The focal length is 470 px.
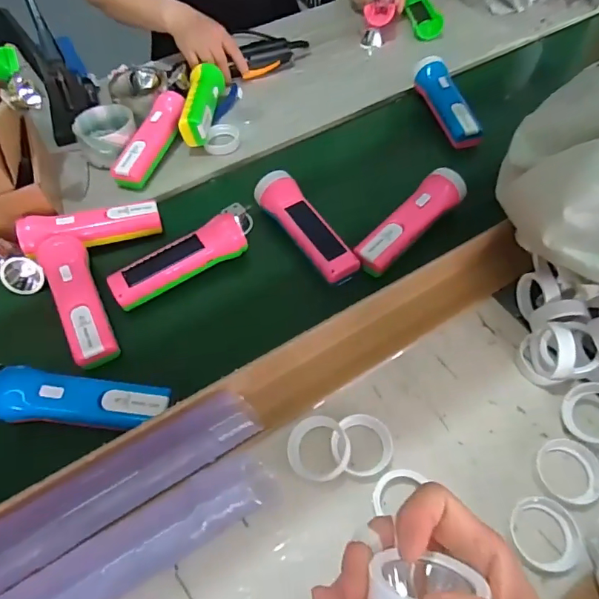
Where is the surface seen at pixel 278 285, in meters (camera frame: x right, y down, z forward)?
(-0.025, -0.017, 0.554)

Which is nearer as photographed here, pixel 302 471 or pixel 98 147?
pixel 302 471

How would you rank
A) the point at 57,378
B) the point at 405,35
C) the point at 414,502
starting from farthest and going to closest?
the point at 405,35 → the point at 57,378 → the point at 414,502

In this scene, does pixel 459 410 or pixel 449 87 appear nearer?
pixel 459 410

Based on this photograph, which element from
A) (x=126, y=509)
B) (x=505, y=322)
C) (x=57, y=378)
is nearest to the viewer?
(x=126, y=509)

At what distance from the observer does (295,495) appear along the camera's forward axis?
405 mm

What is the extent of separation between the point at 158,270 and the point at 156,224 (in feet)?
0.28

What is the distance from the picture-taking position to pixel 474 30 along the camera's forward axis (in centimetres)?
89.0

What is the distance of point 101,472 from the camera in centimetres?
37.7

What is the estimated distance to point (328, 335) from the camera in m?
0.46

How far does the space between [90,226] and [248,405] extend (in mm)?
294

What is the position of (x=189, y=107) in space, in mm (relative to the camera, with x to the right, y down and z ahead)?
(-154, -268, 662)

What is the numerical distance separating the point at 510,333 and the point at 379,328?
5.33 inches

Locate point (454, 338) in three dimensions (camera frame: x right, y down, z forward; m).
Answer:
(0.161, 0.040, 0.489)

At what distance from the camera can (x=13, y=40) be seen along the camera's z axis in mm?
1295

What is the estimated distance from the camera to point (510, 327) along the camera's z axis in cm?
49.4

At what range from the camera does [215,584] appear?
372mm

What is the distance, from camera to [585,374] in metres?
0.45

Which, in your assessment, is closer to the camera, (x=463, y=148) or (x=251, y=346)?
(x=251, y=346)

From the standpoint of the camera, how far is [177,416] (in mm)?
401

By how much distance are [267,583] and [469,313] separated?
32.3 cm

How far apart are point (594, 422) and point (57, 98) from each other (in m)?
0.81

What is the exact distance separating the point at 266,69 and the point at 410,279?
1.665ft
